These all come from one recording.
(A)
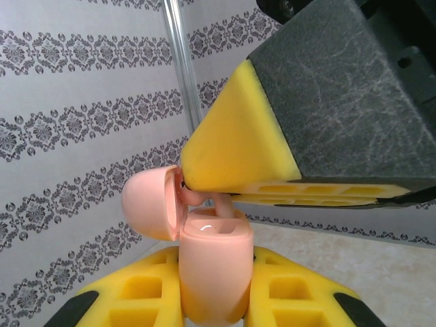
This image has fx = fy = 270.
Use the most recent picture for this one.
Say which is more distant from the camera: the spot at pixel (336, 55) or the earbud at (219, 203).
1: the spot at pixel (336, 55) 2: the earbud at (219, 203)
2

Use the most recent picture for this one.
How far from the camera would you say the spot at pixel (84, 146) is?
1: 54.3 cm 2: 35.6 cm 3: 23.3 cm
1

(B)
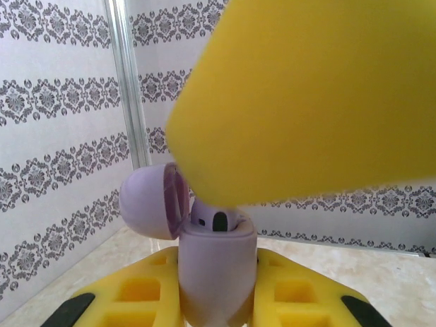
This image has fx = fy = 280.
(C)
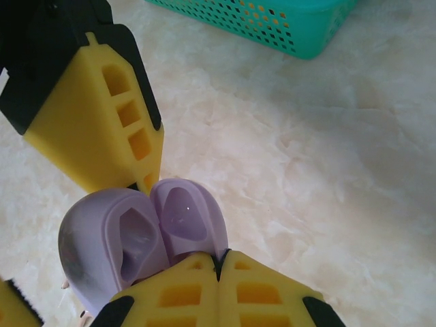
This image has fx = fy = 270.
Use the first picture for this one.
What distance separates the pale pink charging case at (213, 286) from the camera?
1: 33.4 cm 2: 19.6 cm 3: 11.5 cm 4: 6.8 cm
4

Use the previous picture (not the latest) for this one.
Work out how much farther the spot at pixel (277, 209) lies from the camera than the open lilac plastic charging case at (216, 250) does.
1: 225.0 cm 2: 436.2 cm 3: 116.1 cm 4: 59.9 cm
4

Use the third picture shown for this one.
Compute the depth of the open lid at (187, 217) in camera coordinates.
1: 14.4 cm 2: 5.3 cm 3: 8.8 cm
3

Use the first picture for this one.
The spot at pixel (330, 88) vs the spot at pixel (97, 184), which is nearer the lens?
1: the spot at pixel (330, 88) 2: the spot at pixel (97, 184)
1

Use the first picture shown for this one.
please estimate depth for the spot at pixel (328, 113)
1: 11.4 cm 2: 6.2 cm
2

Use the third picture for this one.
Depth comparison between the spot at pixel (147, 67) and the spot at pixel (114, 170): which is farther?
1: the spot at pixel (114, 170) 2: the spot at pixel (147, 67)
2

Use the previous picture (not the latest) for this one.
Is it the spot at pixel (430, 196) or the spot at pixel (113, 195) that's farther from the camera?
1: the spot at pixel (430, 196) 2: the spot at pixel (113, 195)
2

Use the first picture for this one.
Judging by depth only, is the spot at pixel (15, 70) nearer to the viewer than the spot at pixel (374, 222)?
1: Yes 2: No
1

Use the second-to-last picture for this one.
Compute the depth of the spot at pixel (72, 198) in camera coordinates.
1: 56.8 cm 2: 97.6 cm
1

